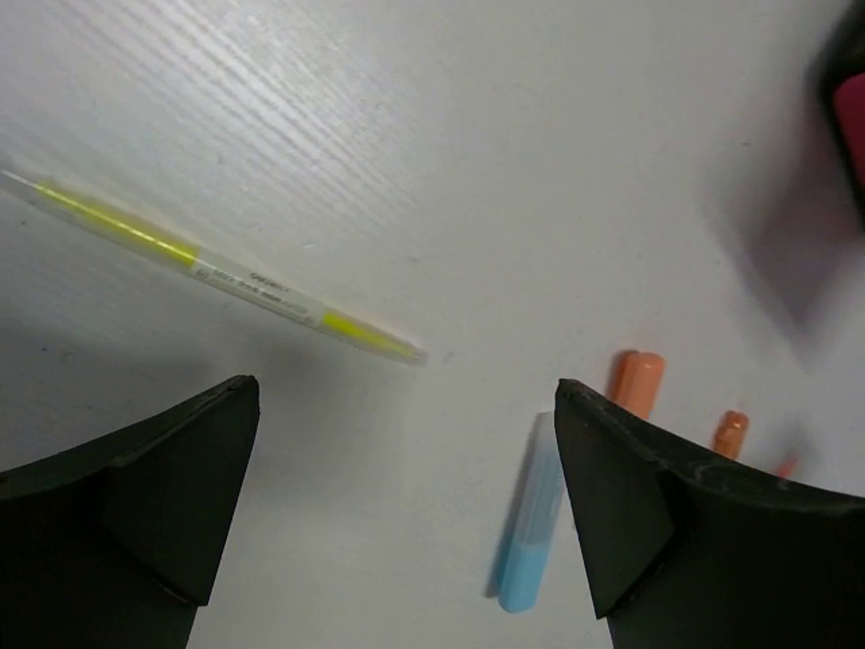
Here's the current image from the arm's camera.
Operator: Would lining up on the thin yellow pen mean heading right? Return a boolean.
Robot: false
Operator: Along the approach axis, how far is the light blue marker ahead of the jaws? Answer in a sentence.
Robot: To be level with the light blue marker, the gripper must still advance 14 mm.
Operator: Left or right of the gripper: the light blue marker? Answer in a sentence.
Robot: To line up with the light blue marker, the gripper must shift right.
